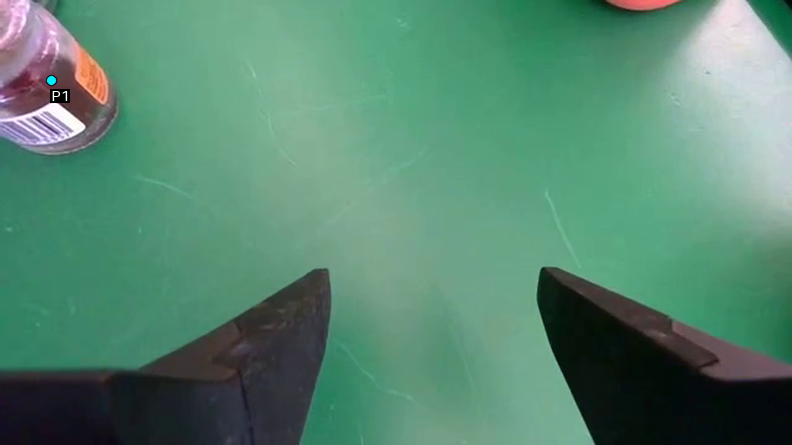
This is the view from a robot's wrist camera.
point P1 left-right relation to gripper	left
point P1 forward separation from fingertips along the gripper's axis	3.8 cm
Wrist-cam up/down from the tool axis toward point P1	up
